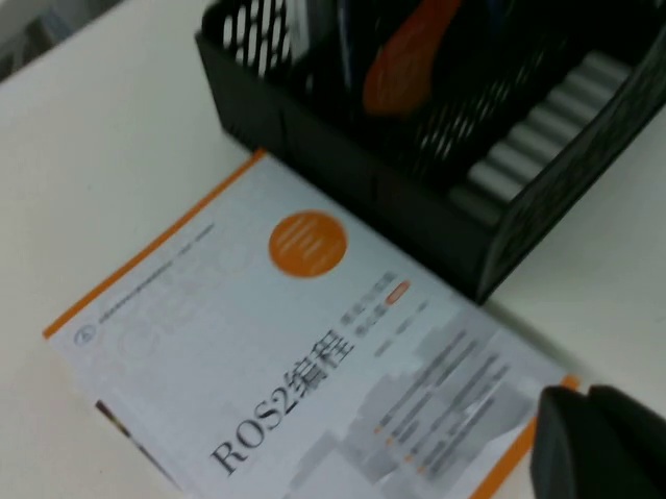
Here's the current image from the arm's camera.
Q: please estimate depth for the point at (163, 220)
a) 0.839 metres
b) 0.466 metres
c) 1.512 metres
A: b
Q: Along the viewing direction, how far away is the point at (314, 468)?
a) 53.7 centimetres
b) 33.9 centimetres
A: b
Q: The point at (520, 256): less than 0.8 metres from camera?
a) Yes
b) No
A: a
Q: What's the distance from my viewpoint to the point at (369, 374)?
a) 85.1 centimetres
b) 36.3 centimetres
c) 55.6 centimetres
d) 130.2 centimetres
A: b
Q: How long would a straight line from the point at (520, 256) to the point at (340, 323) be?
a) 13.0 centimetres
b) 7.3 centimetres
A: a
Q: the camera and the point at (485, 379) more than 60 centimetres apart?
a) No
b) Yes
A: a
